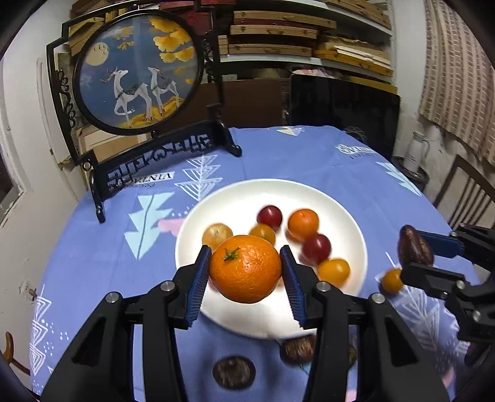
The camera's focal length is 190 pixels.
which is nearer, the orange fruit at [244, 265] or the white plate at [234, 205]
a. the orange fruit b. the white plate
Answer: a
